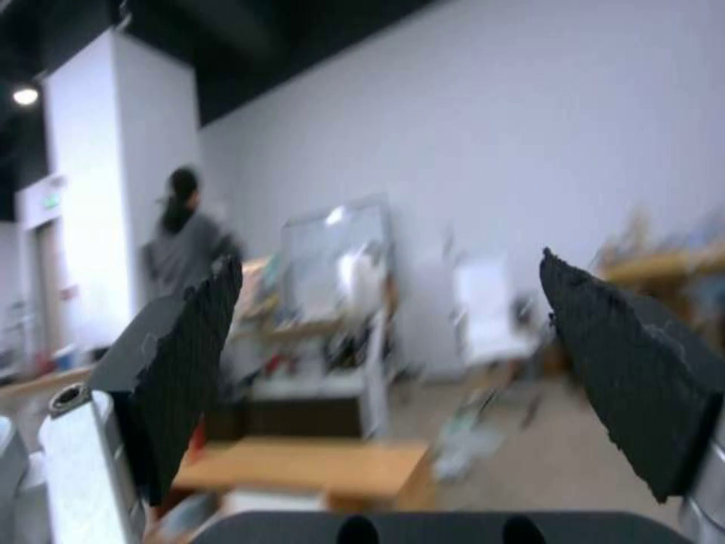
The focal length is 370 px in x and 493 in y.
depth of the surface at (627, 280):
8.5 feet
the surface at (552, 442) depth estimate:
7.9 feet
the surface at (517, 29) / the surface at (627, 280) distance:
7.7 feet
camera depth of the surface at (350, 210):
14.7 feet
